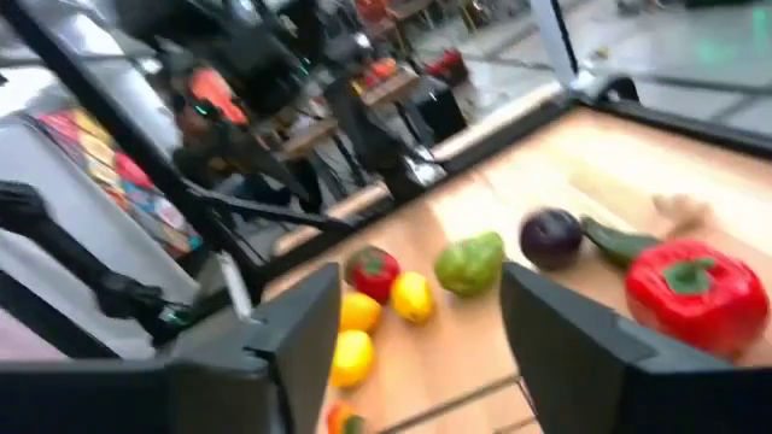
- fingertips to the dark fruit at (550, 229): 14.1 in
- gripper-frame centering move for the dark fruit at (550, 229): 6.7 in right, 4.2 in down
